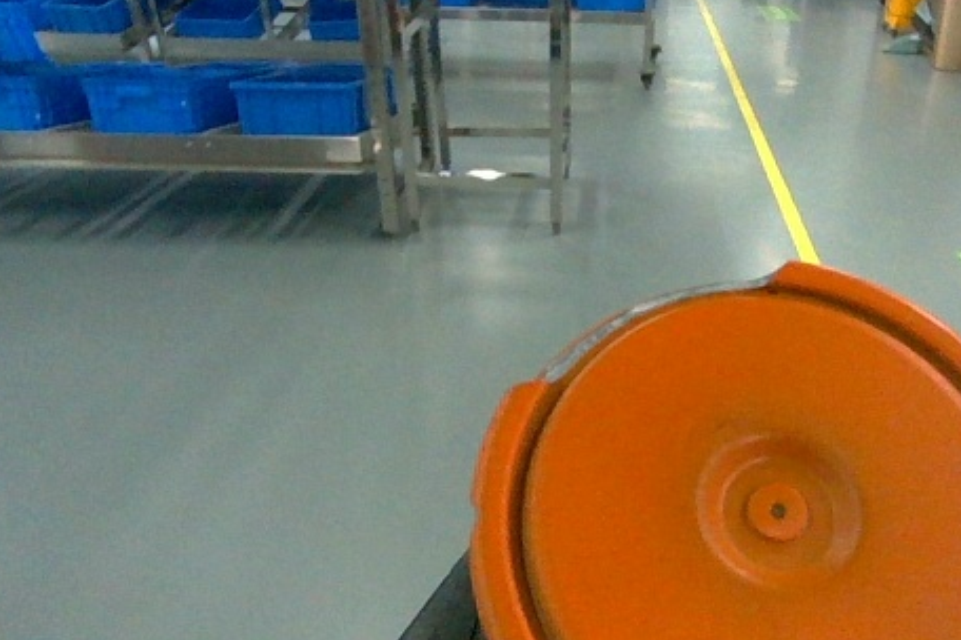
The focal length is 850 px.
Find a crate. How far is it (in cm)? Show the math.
Position in the image: (34, 97)
Edges: (7, 71), (10, 128)
Apparent size = √((10 − 7)² + (128 − 71)²) = 57 px
Actual size ≈ 15.5 cm
Depth = focal length × actual size ÷ apparent size = 850 × 15.5 ÷ 57 = 231.1 cm
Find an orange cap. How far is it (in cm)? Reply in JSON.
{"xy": [782, 561], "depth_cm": 6.8}
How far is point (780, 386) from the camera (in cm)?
6.9
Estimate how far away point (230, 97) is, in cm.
256.8
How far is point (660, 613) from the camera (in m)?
0.066
